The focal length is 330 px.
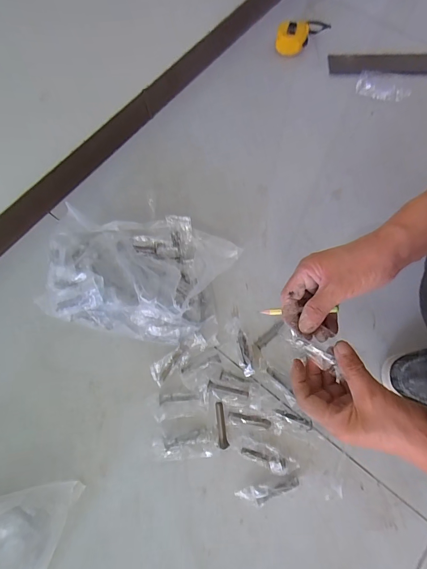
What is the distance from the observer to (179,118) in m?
0.665

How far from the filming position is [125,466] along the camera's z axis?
45.4 centimetres

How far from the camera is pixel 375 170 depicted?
1.991 ft

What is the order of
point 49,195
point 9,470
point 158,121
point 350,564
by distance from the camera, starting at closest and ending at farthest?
point 350,564 → point 9,470 → point 49,195 → point 158,121

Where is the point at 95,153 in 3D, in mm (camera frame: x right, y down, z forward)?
(-225, -250, 623)

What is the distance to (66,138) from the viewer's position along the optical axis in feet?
2.641

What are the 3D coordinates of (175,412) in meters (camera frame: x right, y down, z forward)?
(-0.054, 0.182, 0.464)

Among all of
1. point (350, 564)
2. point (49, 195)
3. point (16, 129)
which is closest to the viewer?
point (350, 564)

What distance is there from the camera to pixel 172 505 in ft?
1.432

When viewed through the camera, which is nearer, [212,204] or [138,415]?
[138,415]

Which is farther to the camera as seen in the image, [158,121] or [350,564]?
[158,121]

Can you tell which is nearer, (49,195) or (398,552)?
(398,552)

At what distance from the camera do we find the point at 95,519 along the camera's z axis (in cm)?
43.2

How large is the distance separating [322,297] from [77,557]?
0.449m

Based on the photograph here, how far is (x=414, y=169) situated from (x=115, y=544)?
0.755 meters

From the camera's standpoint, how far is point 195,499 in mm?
440

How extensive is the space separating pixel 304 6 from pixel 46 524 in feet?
3.886

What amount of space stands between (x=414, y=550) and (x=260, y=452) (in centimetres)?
22.0

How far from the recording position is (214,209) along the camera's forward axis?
0.594 meters

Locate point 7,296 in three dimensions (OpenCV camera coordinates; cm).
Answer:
(-35.4, 2.0, 56.2)

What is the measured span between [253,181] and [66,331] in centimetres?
42.1

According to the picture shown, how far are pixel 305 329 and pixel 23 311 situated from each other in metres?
0.460

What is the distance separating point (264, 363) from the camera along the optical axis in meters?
0.488
